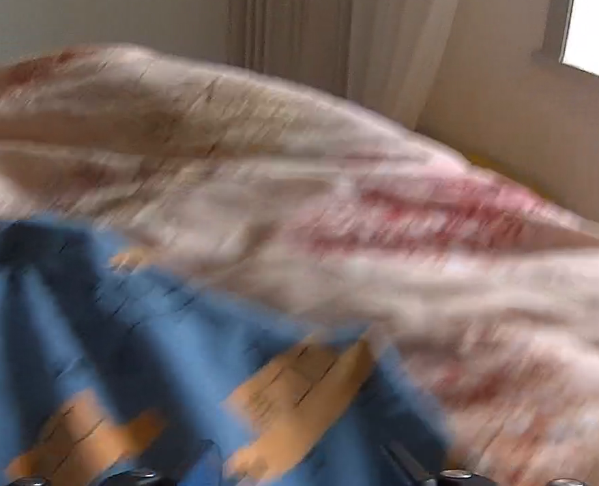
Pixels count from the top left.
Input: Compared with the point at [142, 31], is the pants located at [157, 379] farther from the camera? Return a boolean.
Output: false
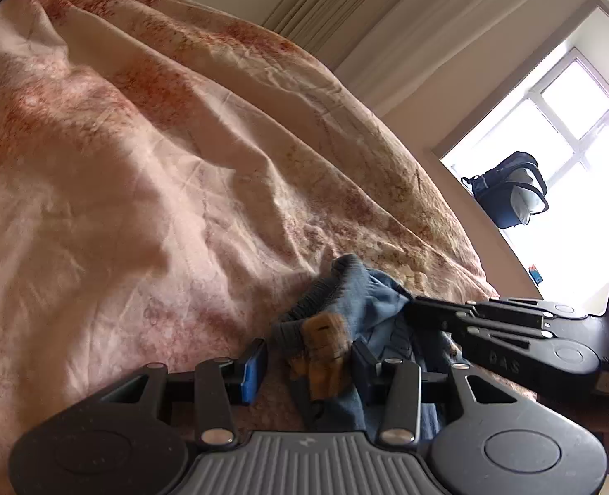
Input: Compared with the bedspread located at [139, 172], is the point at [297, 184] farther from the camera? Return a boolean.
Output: true
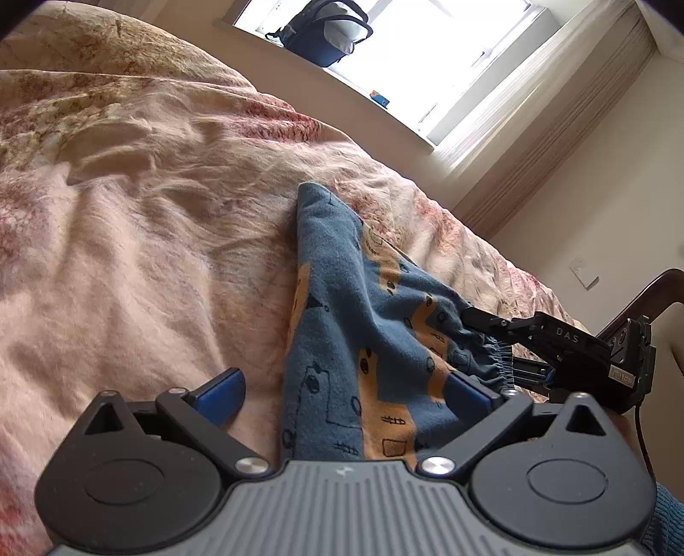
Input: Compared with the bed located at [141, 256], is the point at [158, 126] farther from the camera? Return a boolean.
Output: true
